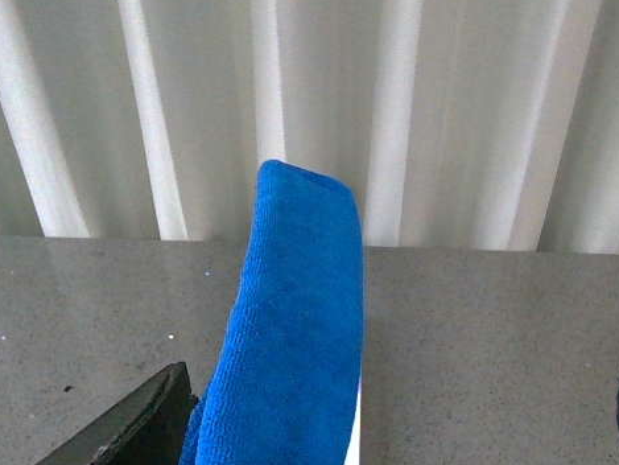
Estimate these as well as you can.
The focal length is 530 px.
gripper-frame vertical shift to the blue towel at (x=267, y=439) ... Down: 13.1 centimetres
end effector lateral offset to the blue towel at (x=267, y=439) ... Left: 5.0 centimetres
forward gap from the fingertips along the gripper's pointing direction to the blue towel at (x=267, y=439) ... 10.7 centimetres
